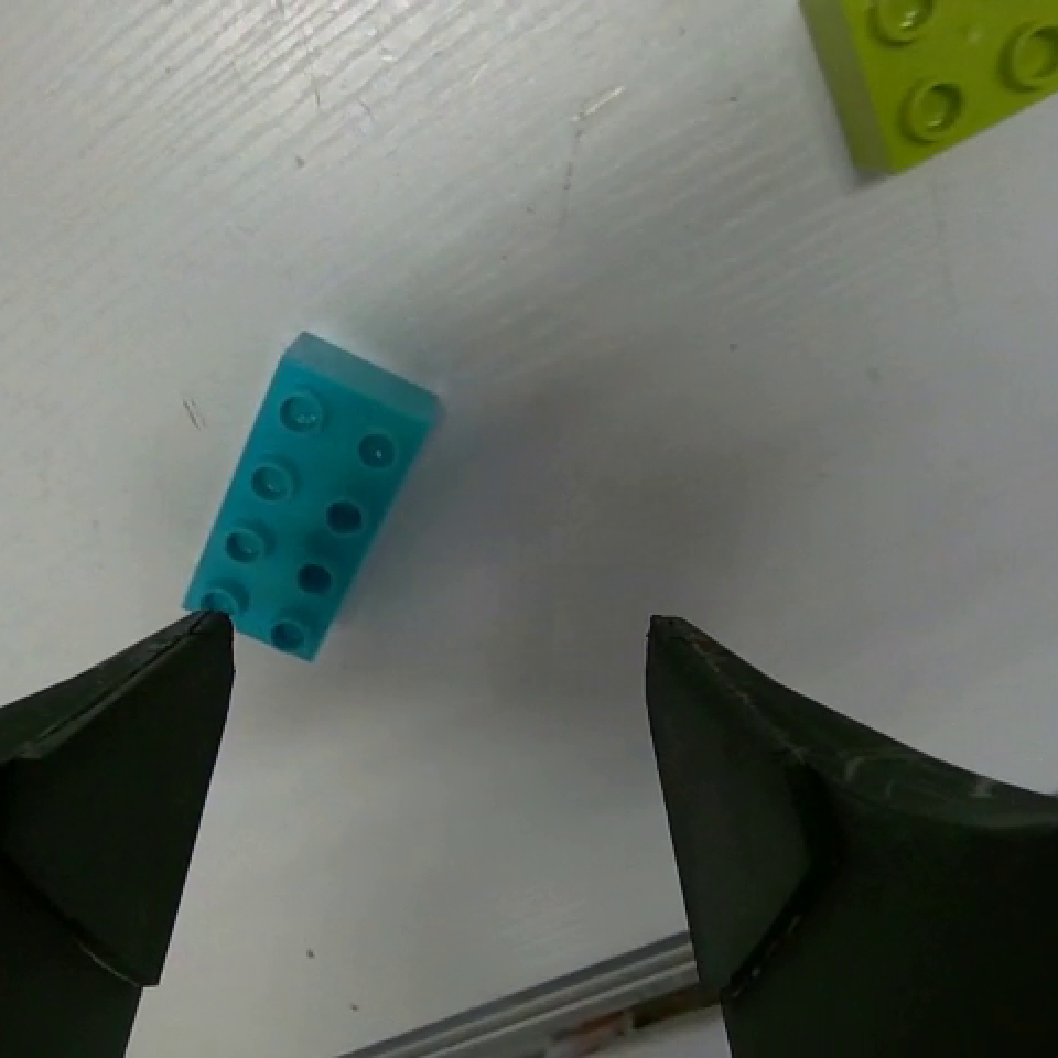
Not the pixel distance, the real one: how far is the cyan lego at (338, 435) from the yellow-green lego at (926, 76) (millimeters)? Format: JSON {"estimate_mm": 118}
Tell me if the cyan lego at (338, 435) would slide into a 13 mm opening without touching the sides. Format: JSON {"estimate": false}
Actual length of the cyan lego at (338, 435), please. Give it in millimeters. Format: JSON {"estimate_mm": 66}
